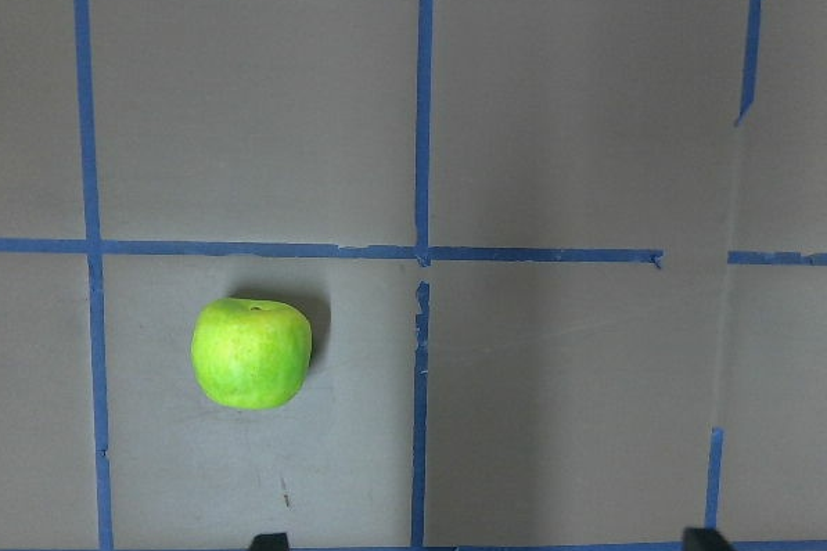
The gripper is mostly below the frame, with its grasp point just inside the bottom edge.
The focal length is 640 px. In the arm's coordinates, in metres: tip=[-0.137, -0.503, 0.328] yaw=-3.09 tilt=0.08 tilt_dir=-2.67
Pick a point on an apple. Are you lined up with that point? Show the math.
Apple: pixel (251, 345)
Spot straight below the gripper: (420, 354)
Gap right in the picture ≈ -0.110 m
Gap up in the picture ≈ 0.020 m
Picture right, in the arm's axes = (cos(yaw), sin(yaw)) = (cos(-3.09), sin(-3.09)) = (-0.999, -0.052)
Picture up, in the arm's axes = (-sin(yaw), cos(yaw)) = (0.052, -0.999)
Move = gap right * picture right + gap up * picture up = -0.110 * (-0.999, -0.052) + 0.020 * (0.052, -0.999) = (0.111, -0.014) m
Target = tip + move = (-0.137, -0.503) + (0.111, -0.014) = (-0.026, -0.517) m
Length of the move = sqrt(0.111^2 + (-0.014)^2) = 0.112 m
Lined up (within 0.02 m)? 0.112 >= 0.02, so no
